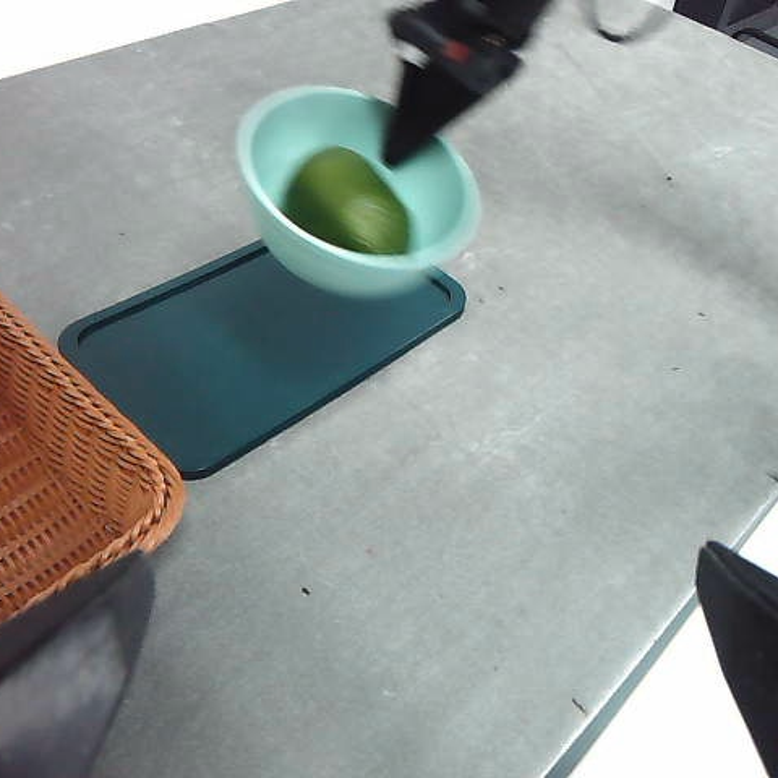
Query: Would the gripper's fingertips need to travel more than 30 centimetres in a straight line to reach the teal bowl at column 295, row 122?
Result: Yes
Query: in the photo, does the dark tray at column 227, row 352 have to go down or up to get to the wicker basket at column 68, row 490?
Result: Down
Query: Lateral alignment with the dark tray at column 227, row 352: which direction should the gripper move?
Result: Left
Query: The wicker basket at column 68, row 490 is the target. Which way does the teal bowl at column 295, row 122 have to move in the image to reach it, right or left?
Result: Left
